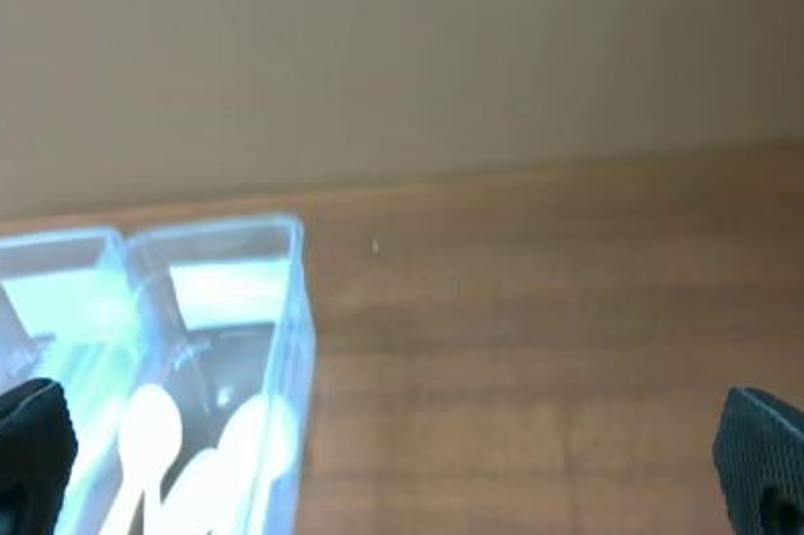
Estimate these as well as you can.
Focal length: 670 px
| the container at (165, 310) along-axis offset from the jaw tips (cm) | 33.9 |
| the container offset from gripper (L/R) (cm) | 17.5 to the left |
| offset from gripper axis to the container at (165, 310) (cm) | 17.5 to the left; 23.2 down |
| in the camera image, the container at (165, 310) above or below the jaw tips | above |
